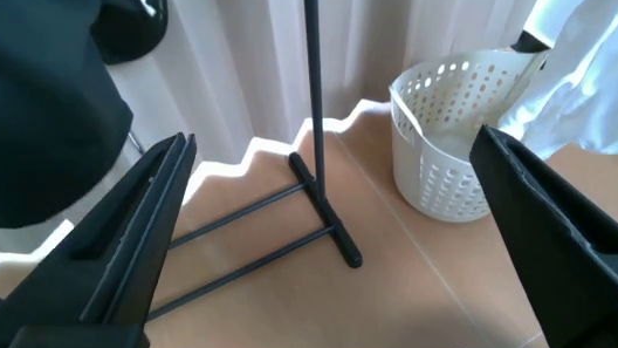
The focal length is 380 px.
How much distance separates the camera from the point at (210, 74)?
~87.6 centimeters.
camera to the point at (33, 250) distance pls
~105.2 centimeters.
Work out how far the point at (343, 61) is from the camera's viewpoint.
~102.5 centimeters.
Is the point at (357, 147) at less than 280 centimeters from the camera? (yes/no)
Yes.
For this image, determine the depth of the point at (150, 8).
~59.6 centimeters.
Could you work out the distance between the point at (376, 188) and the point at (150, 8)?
~77.8 centimeters.
